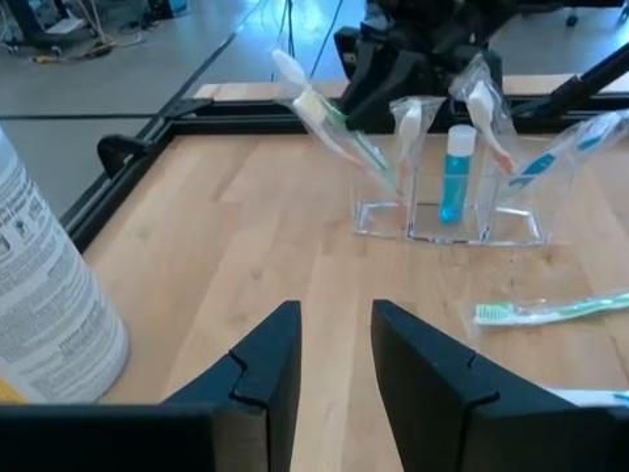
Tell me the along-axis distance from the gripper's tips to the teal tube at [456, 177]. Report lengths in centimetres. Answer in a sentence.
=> The teal tube at [456, 177] lies ahead of the gripper tips, along the gripper axis, by 28.7 cm.
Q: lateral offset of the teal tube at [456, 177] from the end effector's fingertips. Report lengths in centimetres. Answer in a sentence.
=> The side offset from the fingertips to the teal tube at [456, 177] works out to 13.7 cm to the right.
